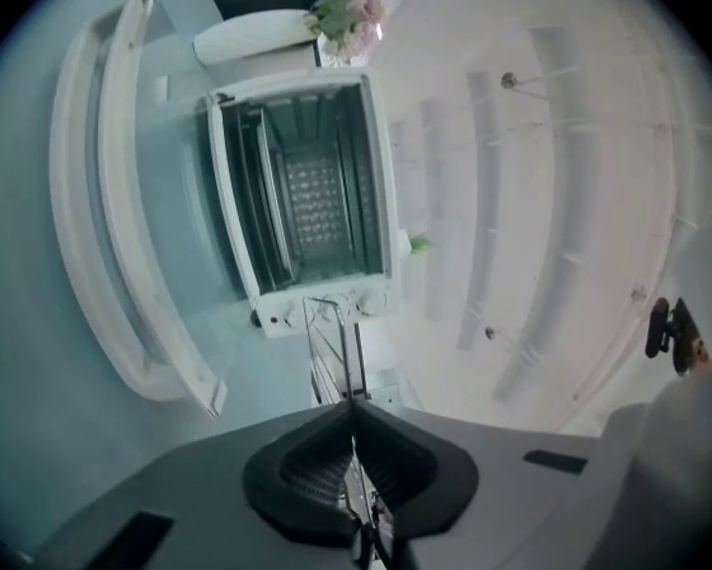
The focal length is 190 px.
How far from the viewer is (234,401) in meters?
0.218

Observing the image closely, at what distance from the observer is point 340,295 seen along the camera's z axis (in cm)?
30.8

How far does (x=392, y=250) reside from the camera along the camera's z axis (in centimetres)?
30.2

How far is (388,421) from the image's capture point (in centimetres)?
7.2

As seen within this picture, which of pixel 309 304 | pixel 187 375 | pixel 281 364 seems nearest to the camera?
pixel 187 375

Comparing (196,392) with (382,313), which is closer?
(196,392)

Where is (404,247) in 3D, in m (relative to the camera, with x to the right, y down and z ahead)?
(0.096, -0.074, 0.373)

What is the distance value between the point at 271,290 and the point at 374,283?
0.553 feet

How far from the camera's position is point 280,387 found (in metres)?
0.419

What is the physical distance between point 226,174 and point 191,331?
0.222m

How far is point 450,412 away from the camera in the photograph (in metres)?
2.931

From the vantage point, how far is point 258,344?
35.1 cm

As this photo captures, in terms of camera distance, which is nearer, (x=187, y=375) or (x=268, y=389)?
(x=187, y=375)

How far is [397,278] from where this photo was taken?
31.9 centimetres

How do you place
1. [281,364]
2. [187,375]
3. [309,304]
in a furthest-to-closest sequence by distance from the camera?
1. [281,364]
2. [309,304]
3. [187,375]

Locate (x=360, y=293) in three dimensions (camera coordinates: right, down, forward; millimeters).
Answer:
(7, 13, 313)

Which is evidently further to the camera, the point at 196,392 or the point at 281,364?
the point at 281,364

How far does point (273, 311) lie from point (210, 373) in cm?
13.6

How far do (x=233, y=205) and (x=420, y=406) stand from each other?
159.35 inches

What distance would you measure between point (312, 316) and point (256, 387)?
0.174m

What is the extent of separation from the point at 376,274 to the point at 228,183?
268 millimetres

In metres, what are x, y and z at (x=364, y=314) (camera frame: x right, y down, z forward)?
(0.014, 0.051, 0.323)

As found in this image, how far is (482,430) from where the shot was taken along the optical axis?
0.057 m
